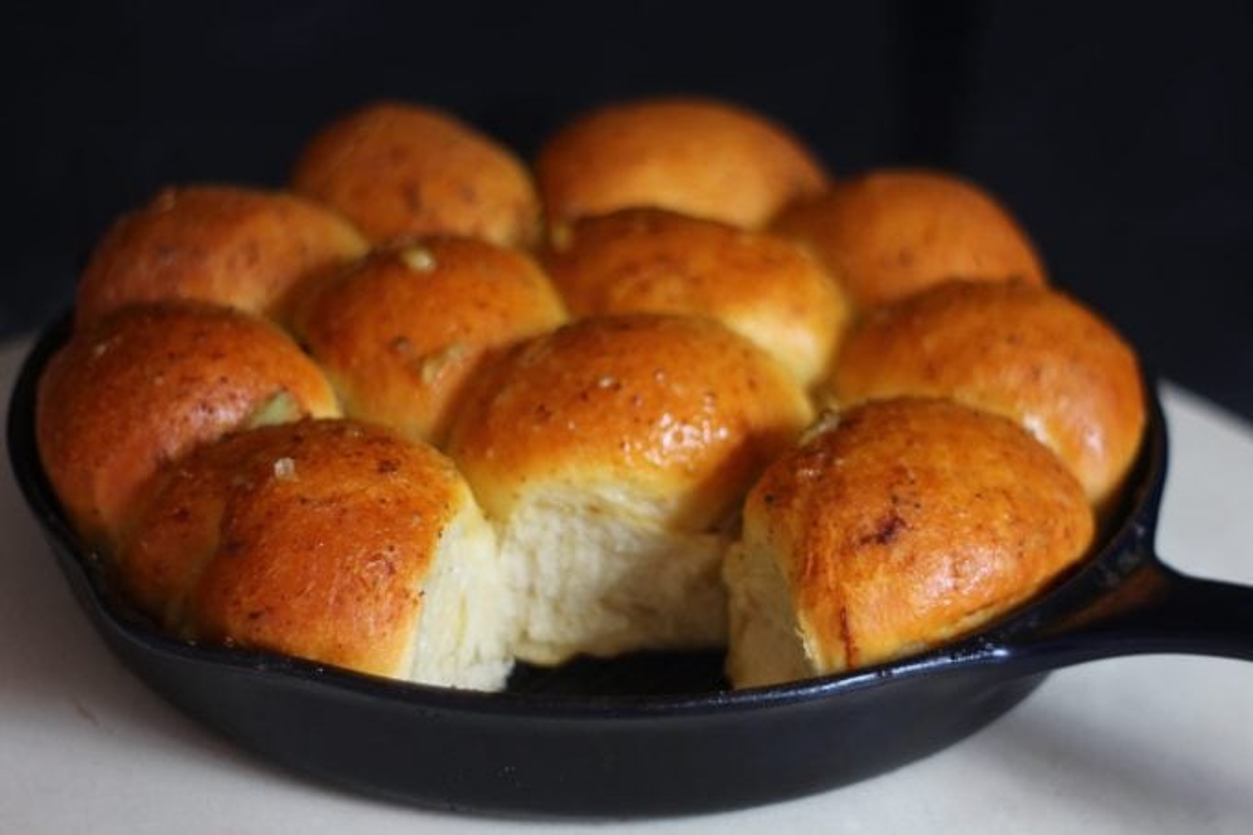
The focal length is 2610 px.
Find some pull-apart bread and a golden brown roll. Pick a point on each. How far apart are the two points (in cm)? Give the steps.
Pull-apart bread: pixel (579, 400), depth ≈ 55.9 cm
Golden brown roll: pixel (325, 553), depth ≈ 51.8 cm
Gap across the image ≈ 5.8 cm
Depth gap = 55.9 − 51.8 = 4.1 cm
Straight-line distance = √(gap across the image² + depth gap²) = √(5.8² + 4.1²) = 7.1 cm
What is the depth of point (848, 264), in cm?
64.9
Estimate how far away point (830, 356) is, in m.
0.618
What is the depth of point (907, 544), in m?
0.525
